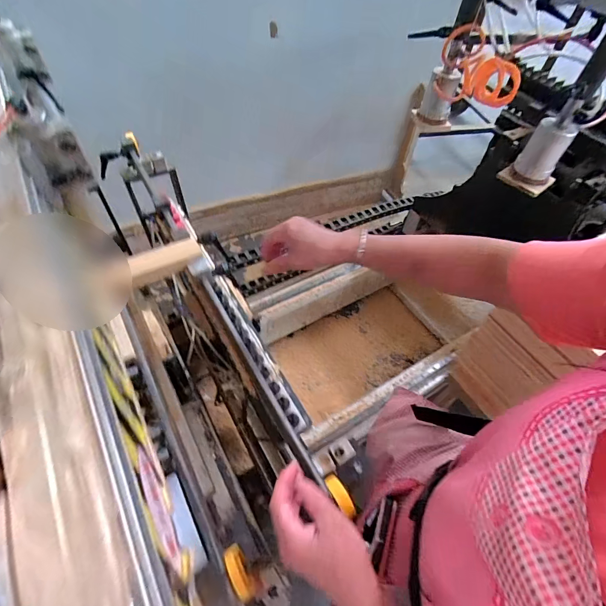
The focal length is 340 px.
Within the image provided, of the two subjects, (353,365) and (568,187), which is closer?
(568,187)

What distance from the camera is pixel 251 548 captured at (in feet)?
1.48

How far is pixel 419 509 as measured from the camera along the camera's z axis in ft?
1.26

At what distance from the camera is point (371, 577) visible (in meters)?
0.31

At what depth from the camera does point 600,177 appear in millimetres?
1075

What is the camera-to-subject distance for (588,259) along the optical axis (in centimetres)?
28.5

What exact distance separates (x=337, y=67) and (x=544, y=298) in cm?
124.9

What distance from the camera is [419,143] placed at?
2101mm

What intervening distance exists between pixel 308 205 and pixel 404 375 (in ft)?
3.87

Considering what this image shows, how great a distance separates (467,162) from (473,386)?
2108 millimetres

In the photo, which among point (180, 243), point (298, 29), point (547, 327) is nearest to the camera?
point (547, 327)

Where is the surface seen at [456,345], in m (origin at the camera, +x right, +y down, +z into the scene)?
(0.606, 0.164, 1.319)

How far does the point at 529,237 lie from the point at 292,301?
95.0 centimetres

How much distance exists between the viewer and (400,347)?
1.59 m

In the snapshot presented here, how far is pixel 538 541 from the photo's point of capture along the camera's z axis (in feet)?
0.59

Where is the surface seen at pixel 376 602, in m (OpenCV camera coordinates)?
(0.067, 0.268, 0.308)

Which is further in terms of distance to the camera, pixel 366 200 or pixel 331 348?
pixel 366 200

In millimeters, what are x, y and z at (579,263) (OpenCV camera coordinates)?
(248, -35, 297)

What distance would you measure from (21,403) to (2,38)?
0.62 m

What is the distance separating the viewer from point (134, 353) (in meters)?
0.51

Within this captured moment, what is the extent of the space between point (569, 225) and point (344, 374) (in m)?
1.02

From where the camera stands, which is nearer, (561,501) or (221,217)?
(561,501)

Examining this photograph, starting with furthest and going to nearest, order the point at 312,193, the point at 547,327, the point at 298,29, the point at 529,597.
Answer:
the point at 312,193 > the point at 298,29 > the point at 547,327 > the point at 529,597
